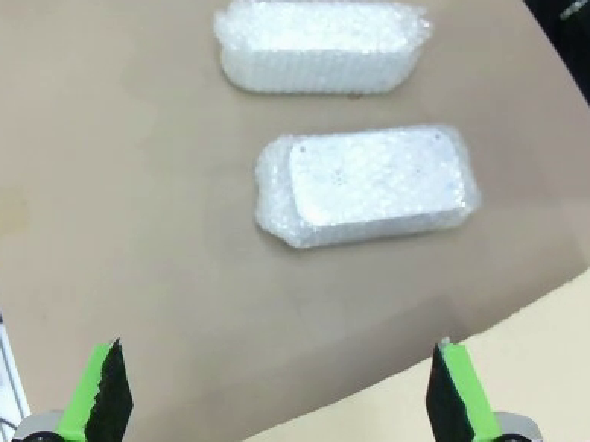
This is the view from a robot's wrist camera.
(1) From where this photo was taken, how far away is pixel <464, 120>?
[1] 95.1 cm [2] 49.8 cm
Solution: 2
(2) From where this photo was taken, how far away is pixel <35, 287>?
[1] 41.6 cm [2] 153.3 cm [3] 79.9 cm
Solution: 1
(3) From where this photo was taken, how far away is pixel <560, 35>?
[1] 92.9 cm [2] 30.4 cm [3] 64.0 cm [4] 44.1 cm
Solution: 3
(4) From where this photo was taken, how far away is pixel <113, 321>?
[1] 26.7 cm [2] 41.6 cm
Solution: 2
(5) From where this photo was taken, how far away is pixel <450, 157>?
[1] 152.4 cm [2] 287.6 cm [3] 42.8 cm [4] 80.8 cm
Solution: 3
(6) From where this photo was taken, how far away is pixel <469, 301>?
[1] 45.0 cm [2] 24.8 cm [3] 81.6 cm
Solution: 1
